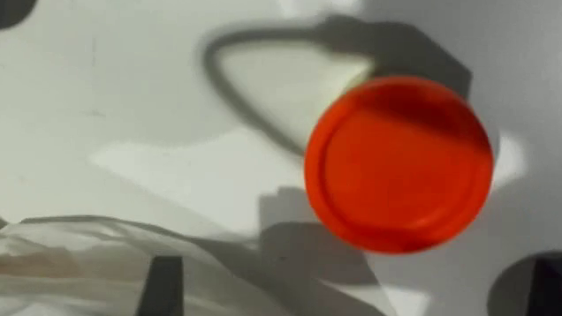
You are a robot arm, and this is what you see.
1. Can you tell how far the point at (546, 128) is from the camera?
Depth: 22.6 cm.
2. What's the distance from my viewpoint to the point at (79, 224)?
Looks like 26.0 cm.
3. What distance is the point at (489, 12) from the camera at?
It's about 21.5 cm away.
